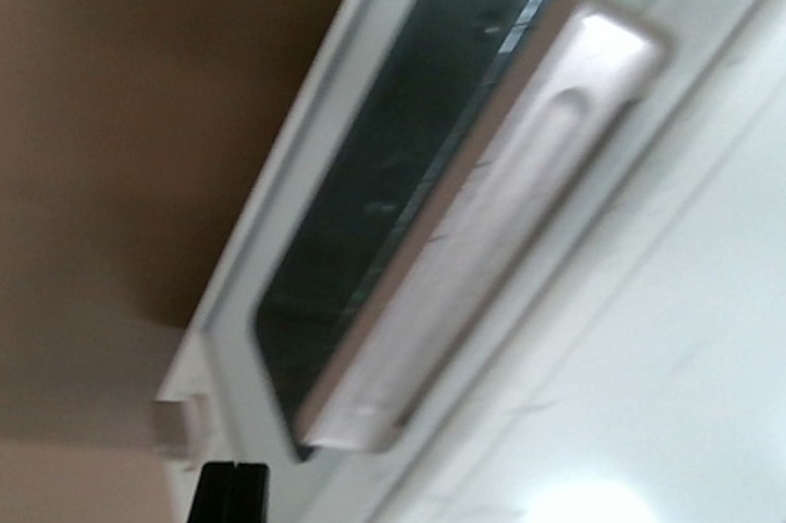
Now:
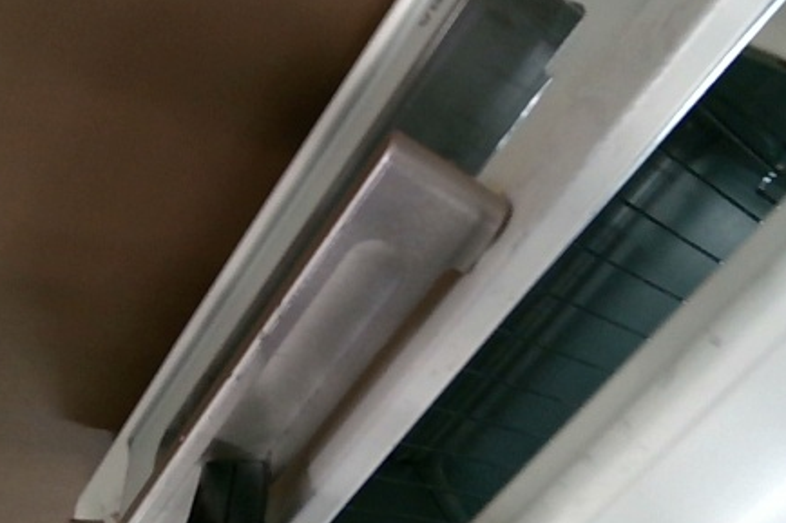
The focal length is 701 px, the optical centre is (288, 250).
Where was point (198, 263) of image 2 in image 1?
[253, 153]
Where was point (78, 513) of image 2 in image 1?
[162, 400]
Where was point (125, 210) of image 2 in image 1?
[178, 102]
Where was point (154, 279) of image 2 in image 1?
[213, 171]
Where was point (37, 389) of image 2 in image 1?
[114, 289]
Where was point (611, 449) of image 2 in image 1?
[638, 193]
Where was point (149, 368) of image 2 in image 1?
[217, 263]
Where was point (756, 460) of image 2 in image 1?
out of view
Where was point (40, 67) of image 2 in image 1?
out of view
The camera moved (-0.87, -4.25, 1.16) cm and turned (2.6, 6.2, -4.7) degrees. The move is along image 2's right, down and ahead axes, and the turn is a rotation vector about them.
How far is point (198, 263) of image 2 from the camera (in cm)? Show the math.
Same point in image 1: (253, 153)
Lens distortion: small
With the camera's turn undone = (253, 153) rotated by (-2.6, -6.2, 4.7) degrees = (184, 179)
Parallax in y = 179 - 263 = -84 px
Pixels from centre = 179 - 250 = -71 px
Depth = (focal length * move down - pixels from centre * move ahead) / parallax = (701 * (-4.25) - (-71) * 1.16) / (-84) = (-2979.25 - (-82.36)) / (-84) = -2896.89 / (-84) = 34.5 cm
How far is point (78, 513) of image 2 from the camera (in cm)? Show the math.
Same point in image 1: (162, 400)
Lens distortion: small
With the camera's turn undone = (162, 400) rotated by (-2.6, -6.2, 4.7) degrees = (66, 424)
Parallax in y = 424 - 513 = -89 px
Pixels from centre = 424 - 250 = 174 px
Depth = (focal length * move down - pixels from centre * move ahead) / parallax = (701 * (-4.25) - 174 * 1.16) / (-89) = (-2979.25 - 201.84) / (-89) = -3181.09 / (-89) = 35.7 cm
